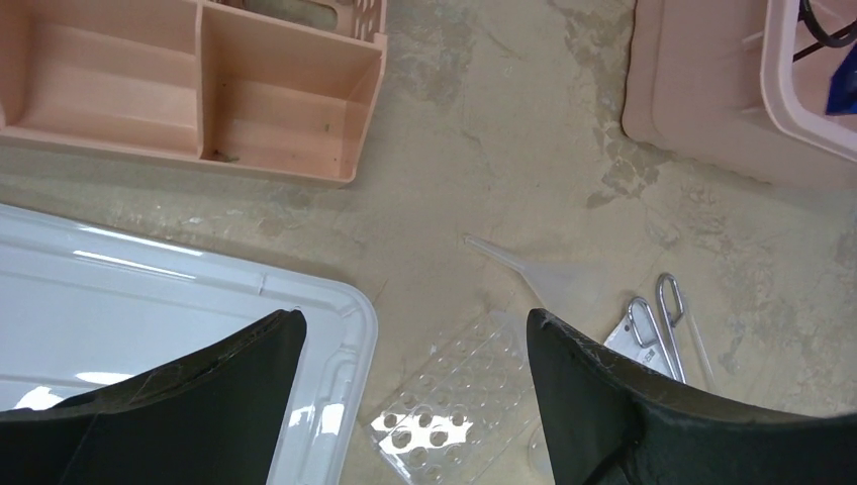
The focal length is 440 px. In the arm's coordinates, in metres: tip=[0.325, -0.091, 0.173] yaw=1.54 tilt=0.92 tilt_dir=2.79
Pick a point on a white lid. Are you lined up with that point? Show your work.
White lid: pixel (120, 300)
Going straight down, the gripper lands at: (333, 289)
Gap right in the picture ≈ -0.120 m
Gap up in the picture ≈ -0.005 m
Picture right, in the arm's axes = (cos(yaw), sin(yaw)) = (cos(1.54), sin(1.54)) = (0.031, 1.000)
Picture up, in the arm's axes = (-sin(yaw), cos(yaw)) = (-1.000, 0.031)
Move = gap right * picture right + gap up * picture up = -0.120 * (0.031, 1.000) + (-0.005) * (-1.000, 0.031) = (0.001, -0.120) m
Goal = tip + move = (0.325, -0.091) + (0.001, -0.120) = (0.326, -0.211) m
Length of the move = sqrt(0.001^2 + (-0.120)^2) = 0.120 m
Lined up (within 0.02 m)? 0.120 >= 0.02, so no
